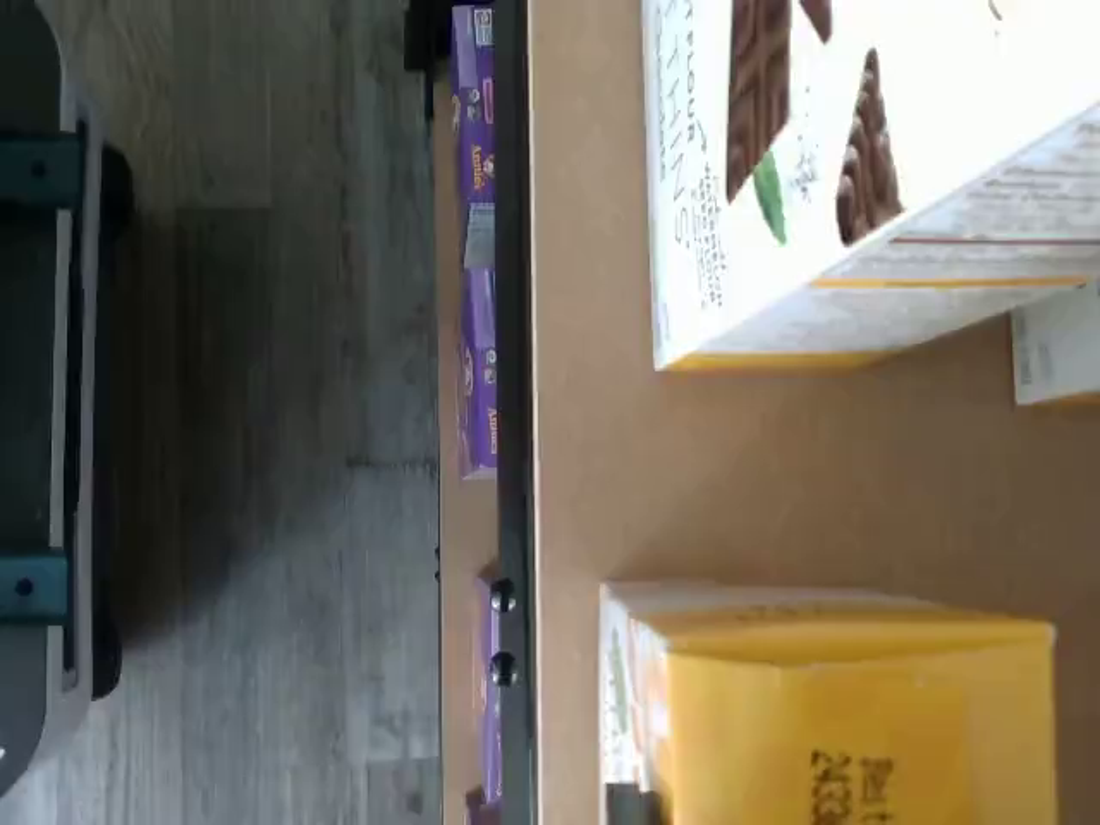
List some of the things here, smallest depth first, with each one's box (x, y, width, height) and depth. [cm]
- gray plastic cart: [0, 0, 132, 796]; 59.5 cm
- purple box: [476, 578, 26, 226]; 69.0 cm
- purple box: [459, 268, 39, 212]; 71.2 cm
- purple box: [450, 5, 45, 263]; 72.2 cm

